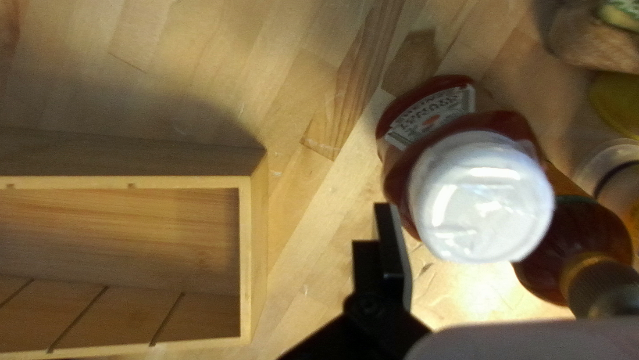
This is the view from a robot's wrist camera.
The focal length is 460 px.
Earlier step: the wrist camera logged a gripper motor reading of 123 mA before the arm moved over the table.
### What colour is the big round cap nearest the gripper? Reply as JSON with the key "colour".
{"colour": "white"}

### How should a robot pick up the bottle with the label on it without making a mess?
Grip the sides gently, without squeezing hard

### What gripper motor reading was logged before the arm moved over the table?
The gripper motor reading was 123 mA.

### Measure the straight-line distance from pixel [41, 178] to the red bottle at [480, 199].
Pixel [41, 178] and the red bottle at [480, 199] sit about 23.2 centimeters from each other.

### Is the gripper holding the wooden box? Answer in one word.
No

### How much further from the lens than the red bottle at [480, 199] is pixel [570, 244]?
Relative to the red bottle at [480, 199], pixel [570, 244] is further back by 3.4 centimeters.

